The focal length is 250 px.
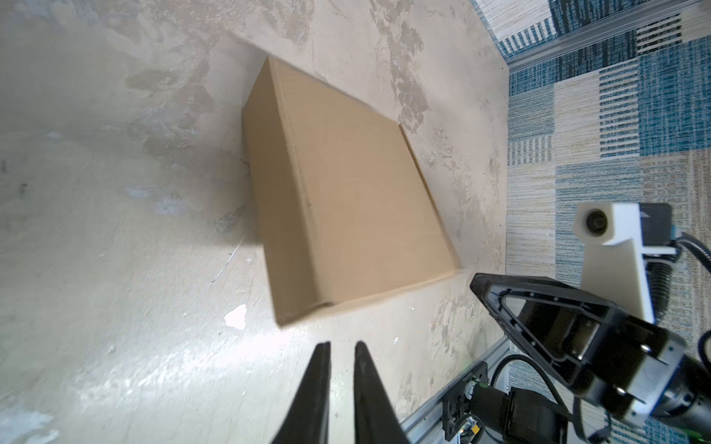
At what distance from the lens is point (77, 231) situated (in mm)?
137

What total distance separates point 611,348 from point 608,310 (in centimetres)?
2.9

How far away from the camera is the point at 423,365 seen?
1.264 feet

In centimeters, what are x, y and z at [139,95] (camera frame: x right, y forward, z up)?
(-12.6, 15.6, 7.0)

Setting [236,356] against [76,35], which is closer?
[76,35]

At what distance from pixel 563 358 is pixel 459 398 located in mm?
344

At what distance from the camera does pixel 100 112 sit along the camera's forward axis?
14.4 centimetres

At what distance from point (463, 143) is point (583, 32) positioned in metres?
0.486

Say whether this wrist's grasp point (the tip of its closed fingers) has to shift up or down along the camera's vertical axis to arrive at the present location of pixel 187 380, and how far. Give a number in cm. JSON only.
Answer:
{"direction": "down", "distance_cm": 5.7}

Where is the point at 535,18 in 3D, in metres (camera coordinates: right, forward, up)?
(0.476, 0.605, 0.446)

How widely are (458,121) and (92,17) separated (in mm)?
501

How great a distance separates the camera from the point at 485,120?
0.582m

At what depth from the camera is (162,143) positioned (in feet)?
0.537

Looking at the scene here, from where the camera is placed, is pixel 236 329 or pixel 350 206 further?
pixel 236 329

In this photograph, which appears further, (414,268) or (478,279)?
(478,279)

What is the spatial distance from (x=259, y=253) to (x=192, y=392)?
9.9cm

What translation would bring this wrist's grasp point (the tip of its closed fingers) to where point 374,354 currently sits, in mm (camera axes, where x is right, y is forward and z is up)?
(41, 212, -111)

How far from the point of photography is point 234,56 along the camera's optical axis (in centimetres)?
19.5

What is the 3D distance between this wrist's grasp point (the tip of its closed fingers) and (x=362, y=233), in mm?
74

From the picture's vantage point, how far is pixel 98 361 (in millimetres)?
143

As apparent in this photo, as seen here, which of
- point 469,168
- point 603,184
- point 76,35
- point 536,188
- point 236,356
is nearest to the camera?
point 76,35

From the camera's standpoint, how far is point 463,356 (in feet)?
1.617

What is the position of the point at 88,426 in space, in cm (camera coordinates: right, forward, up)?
(-14.2, 14.0, -11.2)

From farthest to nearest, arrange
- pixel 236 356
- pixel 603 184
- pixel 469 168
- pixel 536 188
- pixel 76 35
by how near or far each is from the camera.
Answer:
pixel 536 188 → pixel 603 184 → pixel 469 168 → pixel 236 356 → pixel 76 35

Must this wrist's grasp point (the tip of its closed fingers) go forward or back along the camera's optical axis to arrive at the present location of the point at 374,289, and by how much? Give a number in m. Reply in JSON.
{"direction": "forward", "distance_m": 0.049}

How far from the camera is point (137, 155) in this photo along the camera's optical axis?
15.5 cm

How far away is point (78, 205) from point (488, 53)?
781mm
